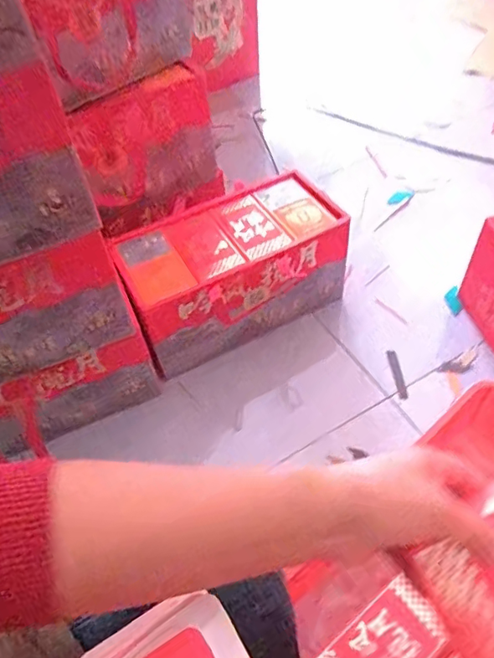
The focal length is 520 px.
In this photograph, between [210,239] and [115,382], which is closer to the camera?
[115,382]

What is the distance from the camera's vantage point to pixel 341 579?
738 mm

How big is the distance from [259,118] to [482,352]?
1.088 m

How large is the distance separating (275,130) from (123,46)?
0.836 m

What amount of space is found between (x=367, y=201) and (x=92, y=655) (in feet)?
3.961

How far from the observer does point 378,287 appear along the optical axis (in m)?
1.123

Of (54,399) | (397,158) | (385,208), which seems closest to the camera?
(54,399)

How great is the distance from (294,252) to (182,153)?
40.1cm

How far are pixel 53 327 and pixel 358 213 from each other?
2.673ft

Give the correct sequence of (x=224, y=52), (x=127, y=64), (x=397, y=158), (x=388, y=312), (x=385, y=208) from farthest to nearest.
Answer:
(x=224, y=52), (x=397, y=158), (x=385, y=208), (x=388, y=312), (x=127, y=64)

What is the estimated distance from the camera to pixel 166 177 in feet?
3.715

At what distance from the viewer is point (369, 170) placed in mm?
1439

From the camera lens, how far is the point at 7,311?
2.261 feet

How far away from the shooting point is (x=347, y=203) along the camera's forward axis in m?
1.306

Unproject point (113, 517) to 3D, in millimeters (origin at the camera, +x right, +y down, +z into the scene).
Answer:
(-66, 93, 257)

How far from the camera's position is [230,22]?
1736mm

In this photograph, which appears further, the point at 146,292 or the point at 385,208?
the point at 385,208

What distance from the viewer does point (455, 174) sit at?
1.404m

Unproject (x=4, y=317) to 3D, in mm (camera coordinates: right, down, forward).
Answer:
(-323, -15, 693)

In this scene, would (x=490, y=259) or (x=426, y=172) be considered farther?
(x=426, y=172)

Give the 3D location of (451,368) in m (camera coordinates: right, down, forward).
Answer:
(0.379, 0.074, 0.964)

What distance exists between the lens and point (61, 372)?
2.659ft

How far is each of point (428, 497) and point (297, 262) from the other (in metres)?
0.694
